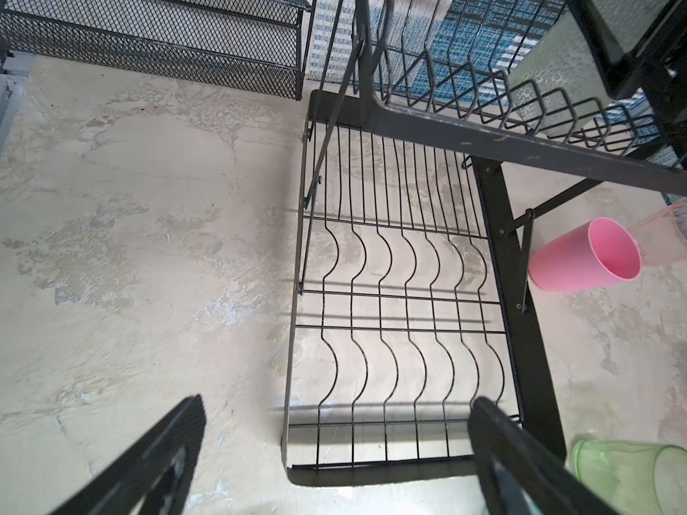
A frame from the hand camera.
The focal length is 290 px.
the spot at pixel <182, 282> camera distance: 32.4 cm
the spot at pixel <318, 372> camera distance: 32.8 cm
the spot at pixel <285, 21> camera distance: 37.5 cm
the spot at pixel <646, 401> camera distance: 43.5 cm
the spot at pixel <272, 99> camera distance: 43.8 cm
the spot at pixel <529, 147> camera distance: 16.7 cm
